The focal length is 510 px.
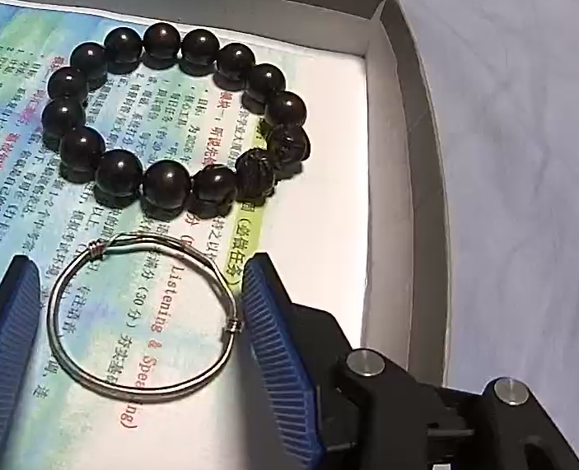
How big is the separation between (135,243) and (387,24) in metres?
0.123

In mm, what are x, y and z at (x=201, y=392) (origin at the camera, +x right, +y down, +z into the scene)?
(-20, 39, 120)

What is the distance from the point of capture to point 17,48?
0.169 m

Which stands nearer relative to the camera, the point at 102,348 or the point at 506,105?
the point at 102,348

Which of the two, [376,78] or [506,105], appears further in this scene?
[506,105]

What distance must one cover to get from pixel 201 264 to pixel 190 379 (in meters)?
0.033

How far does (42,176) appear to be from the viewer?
5.62 inches

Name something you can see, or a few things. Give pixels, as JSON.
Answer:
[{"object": "thin silver bangle", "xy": [143, 318]}, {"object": "black bead bracelet", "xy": [176, 125]}]

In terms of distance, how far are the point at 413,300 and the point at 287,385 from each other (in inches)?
1.80

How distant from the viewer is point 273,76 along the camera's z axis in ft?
0.565

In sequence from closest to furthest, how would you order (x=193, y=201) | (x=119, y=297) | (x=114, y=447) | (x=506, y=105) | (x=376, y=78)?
(x=114, y=447)
(x=119, y=297)
(x=193, y=201)
(x=376, y=78)
(x=506, y=105)

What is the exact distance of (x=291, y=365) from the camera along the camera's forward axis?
0.090m

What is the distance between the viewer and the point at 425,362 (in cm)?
10.8

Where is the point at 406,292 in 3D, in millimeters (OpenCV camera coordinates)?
(30, 15, 128)

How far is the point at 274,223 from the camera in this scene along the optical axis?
15.2 cm

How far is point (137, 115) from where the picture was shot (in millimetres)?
163

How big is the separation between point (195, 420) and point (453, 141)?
0.139m

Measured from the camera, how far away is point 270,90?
0.172 m
